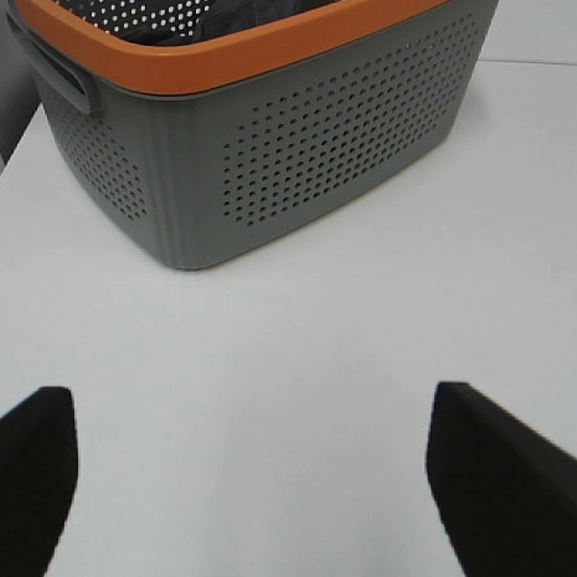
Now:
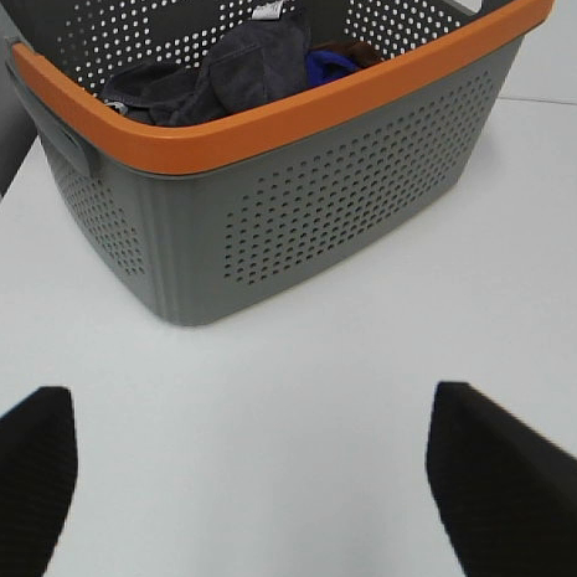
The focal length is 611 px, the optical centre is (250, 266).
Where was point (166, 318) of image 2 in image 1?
[169, 262]
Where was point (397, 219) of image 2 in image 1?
[390, 167]
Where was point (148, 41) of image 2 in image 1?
[143, 7]
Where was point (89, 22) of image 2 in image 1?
out of view
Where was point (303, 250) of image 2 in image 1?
[299, 191]
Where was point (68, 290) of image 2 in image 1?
[73, 243]
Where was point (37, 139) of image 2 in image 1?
[38, 107]
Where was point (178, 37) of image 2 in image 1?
[171, 5]
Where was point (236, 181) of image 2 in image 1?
[231, 108]
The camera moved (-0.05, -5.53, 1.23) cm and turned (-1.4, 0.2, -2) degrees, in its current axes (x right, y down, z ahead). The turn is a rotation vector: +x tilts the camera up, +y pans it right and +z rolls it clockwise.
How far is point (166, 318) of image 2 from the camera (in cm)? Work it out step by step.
Same point in image 1: (169, 262)
Lens distortion: small
Without the rotation = (169, 262) rotated by (1.4, -0.2, 2) degrees = (167, 244)
Parallax in y = 244 - 318 = -74 px
Pixels from centre = 244 - 266 = -22 px
Depth = (focal length * move down - pixels from centre * move ahead) / parallax = (611 * (-5.53) - (-22) * 1.23) / (-74) = (-3378.83 - (-27.06)) / (-74) = -3351.77 / (-74) = 45.3 cm
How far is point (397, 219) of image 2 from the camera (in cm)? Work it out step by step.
Same point in image 1: (390, 167)
Lens distortion: small
Without the rotation = (390, 167) rotated by (1.4, -0.2, 2) degrees = (392, 157)
Parallax in y = 157 - 219 = -62 px
Pixels from centre = 157 - 266 = -109 px
Depth = (focal length * move down - pixels from centre * move ahead) / parallax = (611 * (-5.53) - (-109) * 1.23) / (-62) = (-3378.83 - (-134.07)) / (-62) = -3244.76 / (-62) = 52.3 cm
